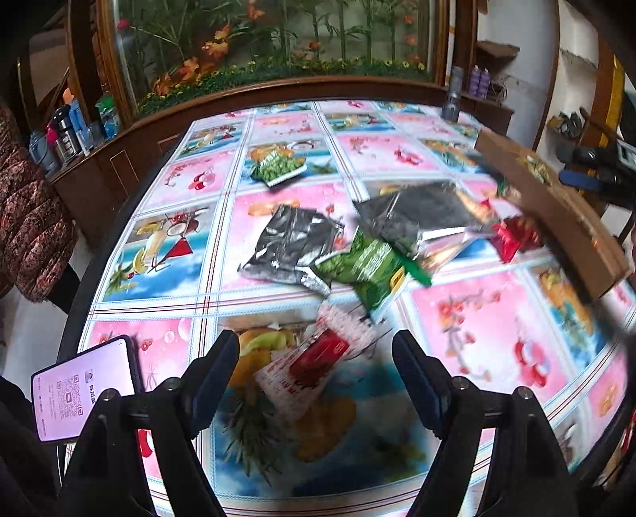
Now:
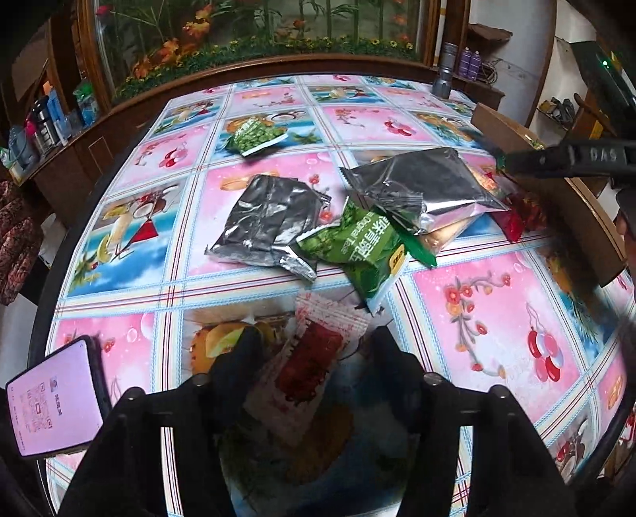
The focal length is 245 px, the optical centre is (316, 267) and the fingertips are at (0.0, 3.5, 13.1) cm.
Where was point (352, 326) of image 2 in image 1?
[360, 333]
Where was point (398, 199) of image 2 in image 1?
[398, 229]
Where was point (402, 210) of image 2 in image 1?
[401, 238]
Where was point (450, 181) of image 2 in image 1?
[444, 213]
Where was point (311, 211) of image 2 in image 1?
[327, 238]
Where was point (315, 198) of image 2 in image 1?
[330, 227]
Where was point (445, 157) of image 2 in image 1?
[442, 190]
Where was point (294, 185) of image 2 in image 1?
[313, 216]
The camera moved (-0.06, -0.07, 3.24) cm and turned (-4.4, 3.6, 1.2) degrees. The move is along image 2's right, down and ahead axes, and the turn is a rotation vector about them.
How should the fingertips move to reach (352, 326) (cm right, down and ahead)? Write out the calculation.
In image 1: (360, 333)
Lens distortion: too large to triangulate
Depth by eye ≈ 11.8 cm
Right of the camera = (x - centre x) × depth / focal length = (352 - 316) × 11.8 / 245 = 1.7 cm
Down from the camera = (y - centre y) × depth / focal length = (326 - 267) × 11.8 / 245 = 2.8 cm
From the fingertips = (right, down, depth) - fingertips = (1.7, 2.8, 11.8) - (0.0, 3.5, 13.1) = (1.7, -0.7, -1.3) cm
Between the fingers? yes
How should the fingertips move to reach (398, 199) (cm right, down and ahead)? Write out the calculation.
In image 1: (398, 229)
Lens distortion: small
Corrected for the turn = (398, 229) rotated by (4.4, -3.6, -1.2) degrees = (381, 209)
Shift in x = 381 - 398 = -17 px
Pixels from centre = 381 - 316 = 65 px
Depth = (focal length × move right - pixels from centre × move ahead) / shift = (245 × (-0.06) - 65 × 3.24) / (-17) = (-14.7 - 210.6) / (-17) = -225.3 / (-17) = 13.3 cm
Right of the camera ≈ 4.7 cm
Down from the camera ≈ -4.0 cm
From the fingertips = (right, down, depth) - fingertips = (4.7, -4.0, 13.3) - (0.0, 3.5, 13.1) = (4.7, -7.5, 0.2) cm
Between the fingers? no
